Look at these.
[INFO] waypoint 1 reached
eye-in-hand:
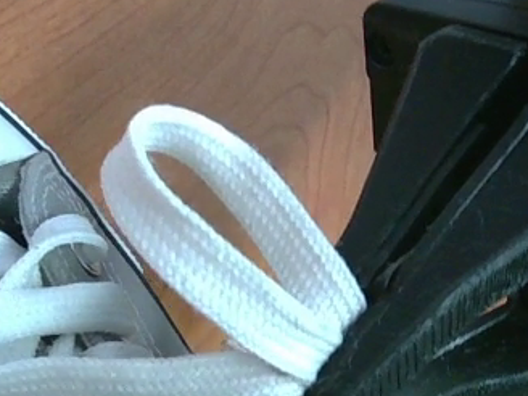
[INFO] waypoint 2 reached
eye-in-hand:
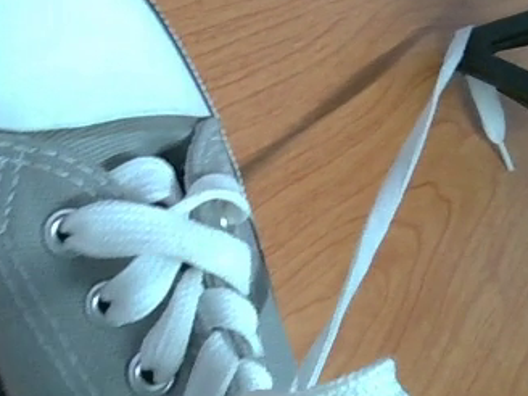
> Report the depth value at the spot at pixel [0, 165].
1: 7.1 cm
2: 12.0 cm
2
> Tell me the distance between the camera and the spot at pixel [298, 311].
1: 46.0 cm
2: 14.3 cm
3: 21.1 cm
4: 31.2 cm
3
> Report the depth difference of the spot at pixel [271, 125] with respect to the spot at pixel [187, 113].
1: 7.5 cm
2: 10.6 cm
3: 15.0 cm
1
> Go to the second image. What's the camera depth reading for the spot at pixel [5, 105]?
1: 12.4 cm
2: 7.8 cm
1
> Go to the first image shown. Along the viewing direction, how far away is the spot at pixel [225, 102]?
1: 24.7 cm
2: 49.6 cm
1
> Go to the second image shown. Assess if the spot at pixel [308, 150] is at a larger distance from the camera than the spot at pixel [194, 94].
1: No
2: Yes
2
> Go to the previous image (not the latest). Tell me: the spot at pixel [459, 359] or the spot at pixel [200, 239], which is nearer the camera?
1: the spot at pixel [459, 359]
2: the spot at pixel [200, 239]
2
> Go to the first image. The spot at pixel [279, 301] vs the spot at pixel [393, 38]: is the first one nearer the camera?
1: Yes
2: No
1
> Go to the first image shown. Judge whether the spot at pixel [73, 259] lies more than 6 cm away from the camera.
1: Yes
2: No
1
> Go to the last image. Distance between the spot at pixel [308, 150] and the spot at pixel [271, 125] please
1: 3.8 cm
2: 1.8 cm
2
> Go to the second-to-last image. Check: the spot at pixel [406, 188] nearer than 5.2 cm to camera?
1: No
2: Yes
1
